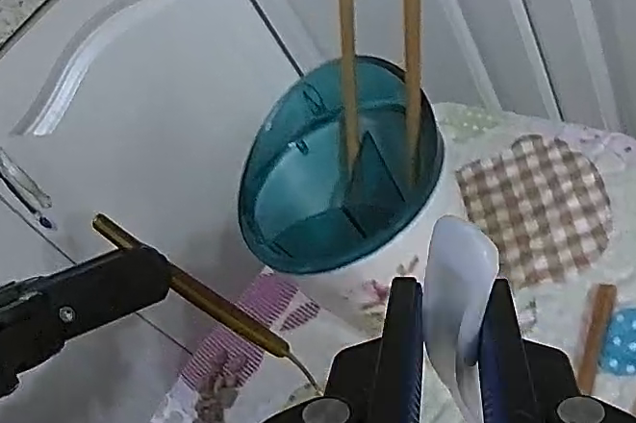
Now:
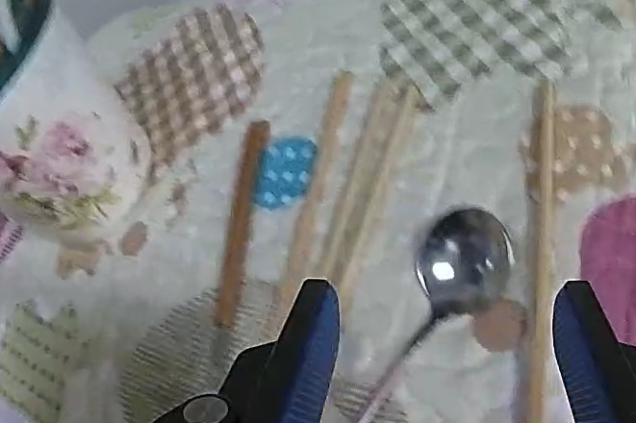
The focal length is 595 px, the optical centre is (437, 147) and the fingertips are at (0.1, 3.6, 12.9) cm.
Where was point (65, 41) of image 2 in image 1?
[450, 182]
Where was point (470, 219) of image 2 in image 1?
out of view
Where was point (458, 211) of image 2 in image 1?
out of view
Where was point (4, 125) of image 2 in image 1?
[388, 262]
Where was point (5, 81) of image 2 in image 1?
[394, 217]
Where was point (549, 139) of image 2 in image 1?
out of view
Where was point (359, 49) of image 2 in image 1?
out of view
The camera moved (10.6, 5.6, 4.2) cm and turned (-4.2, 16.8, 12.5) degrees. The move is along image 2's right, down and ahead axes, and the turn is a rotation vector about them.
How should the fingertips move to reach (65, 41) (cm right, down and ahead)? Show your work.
In image 1: (450, 182)
Lens distortion: too large to triangulate
Depth ≈ 25.0 cm
Right of the camera ≈ -18.4 cm
Down from the camera ≈ -5.3 cm
Offset = (right, down, depth) - fingertips = (-18.4, -5.3, 25.0) - (0.1, 3.6, 12.9) = (-18.5, -8.9, 12.1) cm
Is that point where the fingertips would close? no
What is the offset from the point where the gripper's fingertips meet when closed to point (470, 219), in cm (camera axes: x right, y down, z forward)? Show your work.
In image 1: out of view, so can't triangulate
Depth ≈ 21.8 cm
Right of the camera = (x - centre x) × depth / focal length = (470 - 437) × 21.8 / 595 = 1.2 cm
Down from the camera = (y - centre y) × depth / focal length = (219 - 147) × 21.8 / 595 = 2.6 cm
Offset = (right, down, depth) - fingertips = (1.2, 2.6, 21.8) - (0.1, 3.6, 12.9) = (1.1, -1.0, 8.9) cm
Is that point where the fingertips would close? no
